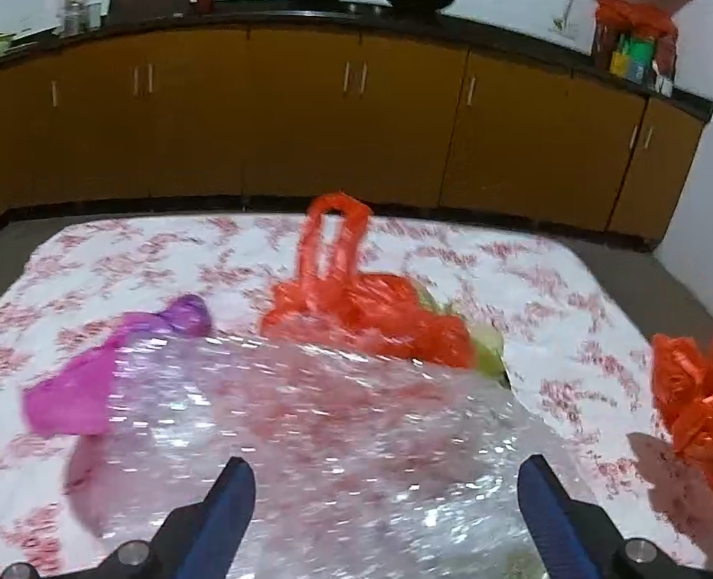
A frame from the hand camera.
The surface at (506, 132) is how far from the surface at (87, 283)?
1.56 meters
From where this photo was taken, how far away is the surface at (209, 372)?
0.15 meters
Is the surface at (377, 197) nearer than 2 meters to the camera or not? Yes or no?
yes
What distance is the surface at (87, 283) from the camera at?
0.31 meters
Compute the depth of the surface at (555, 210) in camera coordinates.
1.72 meters
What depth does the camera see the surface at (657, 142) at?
1.52 meters
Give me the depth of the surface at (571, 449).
0.21 meters
